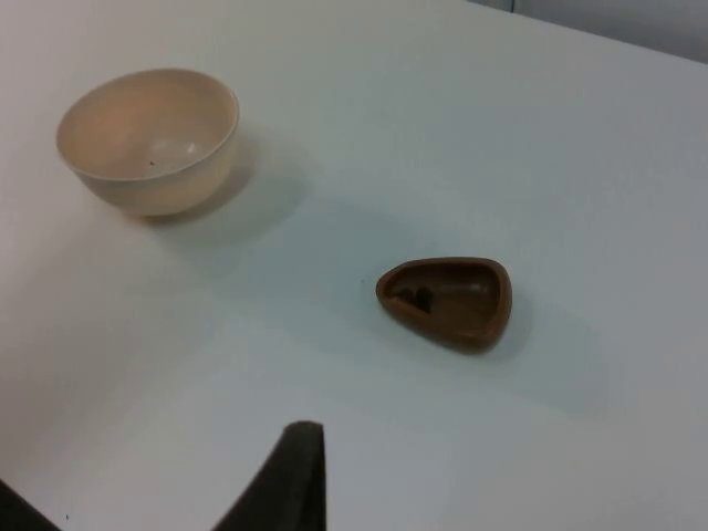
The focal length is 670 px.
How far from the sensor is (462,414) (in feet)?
1.41

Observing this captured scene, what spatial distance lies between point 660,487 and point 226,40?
613 mm

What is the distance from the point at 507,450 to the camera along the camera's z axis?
0.41 metres

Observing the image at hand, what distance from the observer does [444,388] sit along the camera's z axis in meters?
0.44

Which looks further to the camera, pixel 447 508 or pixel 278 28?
pixel 278 28

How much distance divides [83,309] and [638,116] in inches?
19.89

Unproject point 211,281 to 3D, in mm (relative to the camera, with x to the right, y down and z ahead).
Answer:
(-108, -2, 518)

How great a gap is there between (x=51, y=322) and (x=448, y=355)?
29.1 cm

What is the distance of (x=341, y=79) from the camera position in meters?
0.69

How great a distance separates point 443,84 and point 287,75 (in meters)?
0.16

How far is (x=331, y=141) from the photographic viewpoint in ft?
2.04

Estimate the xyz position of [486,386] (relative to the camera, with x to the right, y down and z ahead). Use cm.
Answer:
(8.7, 6.7, 44.3)

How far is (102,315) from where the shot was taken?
50.2cm

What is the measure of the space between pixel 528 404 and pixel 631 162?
266 millimetres

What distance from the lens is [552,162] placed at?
586 mm

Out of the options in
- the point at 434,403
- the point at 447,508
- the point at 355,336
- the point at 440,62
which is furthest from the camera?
the point at 440,62

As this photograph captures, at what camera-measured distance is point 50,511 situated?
405mm

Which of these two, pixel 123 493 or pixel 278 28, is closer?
pixel 123 493

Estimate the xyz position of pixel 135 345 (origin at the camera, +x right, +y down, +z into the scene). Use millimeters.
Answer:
(-155, 43, 482)

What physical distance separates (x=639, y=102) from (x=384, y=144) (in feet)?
0.80

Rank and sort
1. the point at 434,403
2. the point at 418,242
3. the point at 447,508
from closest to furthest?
the point at 447,508, the point at 434,403, the point at 418,242

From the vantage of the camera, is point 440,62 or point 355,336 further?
point 440,62

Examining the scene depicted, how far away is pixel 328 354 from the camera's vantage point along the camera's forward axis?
467 millimetres
